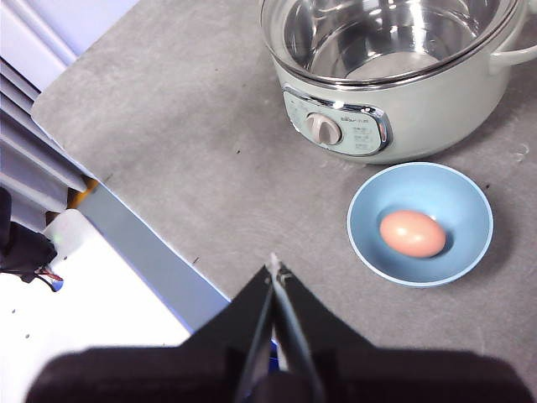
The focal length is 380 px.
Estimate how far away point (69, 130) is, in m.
0.660
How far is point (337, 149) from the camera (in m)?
0.391
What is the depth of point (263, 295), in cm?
10.4
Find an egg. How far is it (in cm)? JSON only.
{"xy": [412, 232], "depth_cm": 34.9}
